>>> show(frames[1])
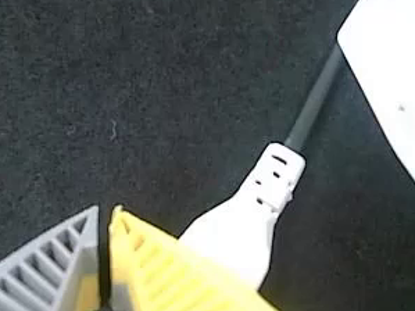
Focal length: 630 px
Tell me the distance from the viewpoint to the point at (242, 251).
I'd estimate 137 mm.
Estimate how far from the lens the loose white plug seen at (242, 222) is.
I'd say 140 mm.
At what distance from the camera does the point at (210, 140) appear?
It's 151 mm away.
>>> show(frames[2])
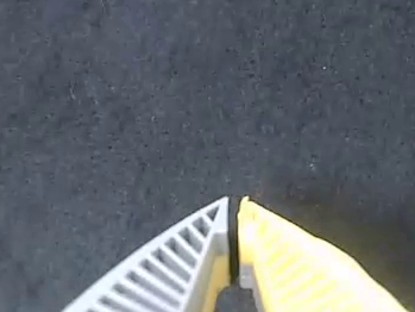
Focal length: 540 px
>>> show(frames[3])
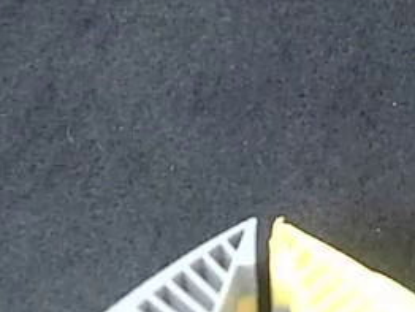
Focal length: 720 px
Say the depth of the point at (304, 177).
About 155 mm from the camera.
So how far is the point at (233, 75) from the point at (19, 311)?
approx 68 mm
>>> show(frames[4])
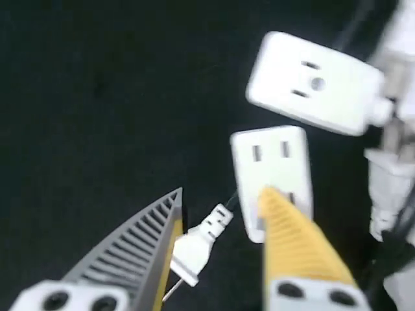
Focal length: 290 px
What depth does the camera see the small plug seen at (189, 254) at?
That's 144 mm.
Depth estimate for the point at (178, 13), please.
150 mm.
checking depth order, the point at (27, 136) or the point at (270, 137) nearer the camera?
The point at (270, 137) is the nearer one.
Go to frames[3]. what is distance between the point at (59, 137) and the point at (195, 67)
It's about 35 mm.
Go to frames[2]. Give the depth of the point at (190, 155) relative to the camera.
The depth is 153 mm.
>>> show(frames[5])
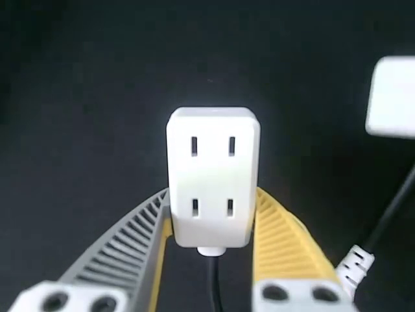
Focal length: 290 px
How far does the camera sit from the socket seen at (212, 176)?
Estimated at 103 mm.
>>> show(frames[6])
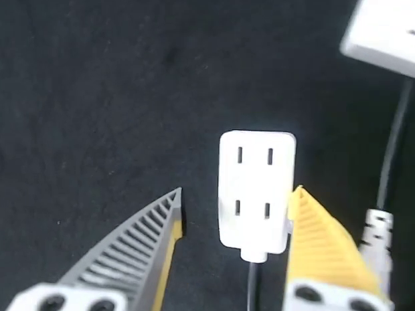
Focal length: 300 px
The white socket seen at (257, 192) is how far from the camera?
Close to 119 mm.
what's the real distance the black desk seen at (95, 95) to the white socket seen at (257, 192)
They're about 102 mm apart.
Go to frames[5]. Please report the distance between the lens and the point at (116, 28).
Depth: 230 mm.
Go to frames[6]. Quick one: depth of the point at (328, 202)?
135 mm, roughly.
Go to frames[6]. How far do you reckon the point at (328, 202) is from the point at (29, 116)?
I get 166 mm.
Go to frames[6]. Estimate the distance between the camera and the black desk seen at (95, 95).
It's about 162 mm away.
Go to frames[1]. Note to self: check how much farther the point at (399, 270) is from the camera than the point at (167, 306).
Depth difference is 45 mm.
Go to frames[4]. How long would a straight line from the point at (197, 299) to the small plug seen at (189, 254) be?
About 25 mm apart.
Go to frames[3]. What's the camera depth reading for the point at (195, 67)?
Approximately 166 mm.
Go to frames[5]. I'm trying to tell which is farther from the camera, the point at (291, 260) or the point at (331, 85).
the point at (331, 85)
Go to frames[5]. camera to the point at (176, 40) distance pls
Somewhere near 200 mm.
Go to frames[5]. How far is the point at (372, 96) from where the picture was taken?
Roughly 120 mm from the viewpoint.
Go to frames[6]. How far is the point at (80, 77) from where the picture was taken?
Roughly 164 mm from the viewpoint.
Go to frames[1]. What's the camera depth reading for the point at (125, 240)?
Approximately 120 mm.
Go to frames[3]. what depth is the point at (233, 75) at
Somewhere near 163 mm.
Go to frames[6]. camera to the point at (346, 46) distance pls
121 mm or so.
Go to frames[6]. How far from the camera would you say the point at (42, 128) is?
It's 172 mm away.
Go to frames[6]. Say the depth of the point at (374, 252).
Approximately 123 mm.
